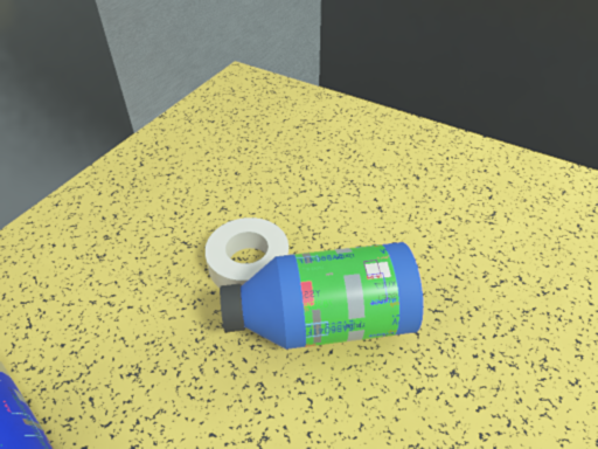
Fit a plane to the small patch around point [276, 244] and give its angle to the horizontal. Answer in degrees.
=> 0°.
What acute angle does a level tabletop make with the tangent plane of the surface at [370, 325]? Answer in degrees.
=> 80°.
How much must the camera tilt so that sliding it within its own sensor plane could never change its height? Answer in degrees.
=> 44°.
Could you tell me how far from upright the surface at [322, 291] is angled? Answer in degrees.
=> 61°.
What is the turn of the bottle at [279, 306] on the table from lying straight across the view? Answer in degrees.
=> 8°.
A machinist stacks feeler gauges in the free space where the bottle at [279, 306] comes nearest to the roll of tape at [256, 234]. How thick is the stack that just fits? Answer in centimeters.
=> 0.6 cm.
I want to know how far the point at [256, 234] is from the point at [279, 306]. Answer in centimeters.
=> 9.9 cm.
